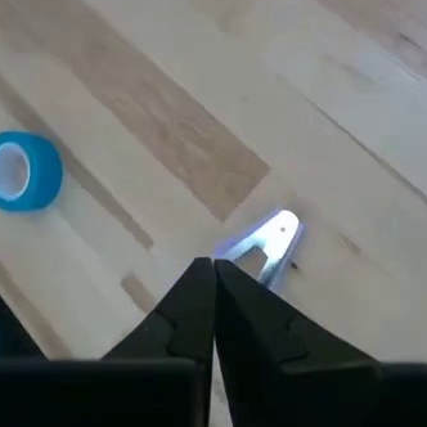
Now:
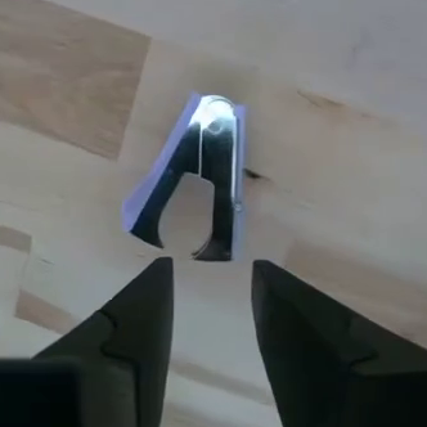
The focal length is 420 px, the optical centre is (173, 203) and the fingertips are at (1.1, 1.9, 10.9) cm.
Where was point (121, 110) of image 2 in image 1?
[238, 198]
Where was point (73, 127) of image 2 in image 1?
[209, 196]
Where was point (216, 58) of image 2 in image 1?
[300, 194]
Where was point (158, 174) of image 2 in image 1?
[241, 240]
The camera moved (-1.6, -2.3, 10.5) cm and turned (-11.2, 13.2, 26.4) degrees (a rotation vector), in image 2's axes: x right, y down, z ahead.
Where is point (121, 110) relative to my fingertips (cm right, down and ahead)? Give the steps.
Match in image 1: (238, 198)
Lens distortion: small
Corrected for the turn = (238, 198) rotated by (11.2, -13.2, -26.4) degrees = (116, 111)
Shift in x = 116 − 121 = -5 px, too small to triangulate
Depth by eye ≈ 15.1 cm
Right of the camera = (x − centre x) × depth / focal length = (121 − 173) × 15.1 / 420 = -1.9 cm
Down from the camera = (y − centre y) × depth / focal length = (110 − 203) × 15.1 / 420 = -3.3 cm
From the fingertips = (right, down, depth) − fingertips = (-1.9, -3.3, 15.1) − (1.1, 1.9, 10.9) = (-3.0, -5.2, 4.2) cm
Would the fingertips close on that exact spot? no
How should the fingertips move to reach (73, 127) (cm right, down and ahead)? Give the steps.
Match in image 1: (209, 196)
Lens distortion: small
Corrected for the turn = (209, 196) rotated by (11.2, -13.2, -26.4) degrees = (88, 121)
Shift in x = 88 − 73 = 15 px
Pixels from centre = 88 − 173 = -85 px
Depth = (focal length × move right − pixels from centre × move ahead) / shift = (420 × (-1.6) − (-85) × 10.5) / 15 = (-672 − (-892.5)) / 15 = 220.5 / 15 = 14.7 cm
Right of the camera = (x − centre x) × depth / focal length = (73 − 173) × 14.7 / 420 = -3.5 cm
Down from the camera = (y − centre y) × depth / focal length = (127 − 203) × 14.7 / 420 = -2.7 cm
From the fingertips = (right, down, depth) − fingertips = (-3.5, -2.7, 14.7) − (1.1, 1.9, 10.9) = (-4.6, -4.6, 3.8) cm
Would the fingertips close on that exact spot? no
